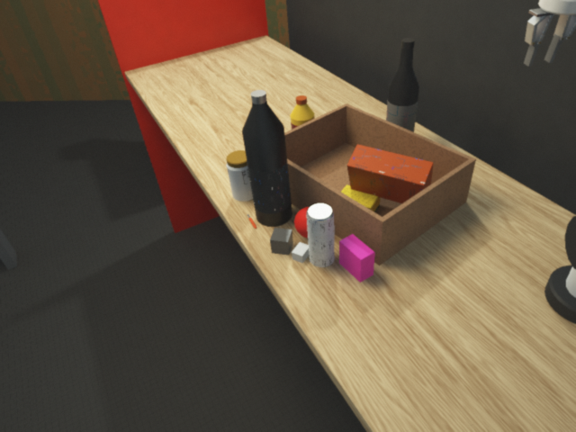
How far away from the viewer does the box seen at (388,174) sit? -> 941 mm
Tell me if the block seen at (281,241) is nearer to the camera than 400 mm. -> No
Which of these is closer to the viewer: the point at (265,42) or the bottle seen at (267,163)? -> The bottle seen at (267,163)
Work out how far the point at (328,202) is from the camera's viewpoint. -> 954 mm
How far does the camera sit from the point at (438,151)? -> 1029 mm
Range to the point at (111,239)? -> 2445 mm
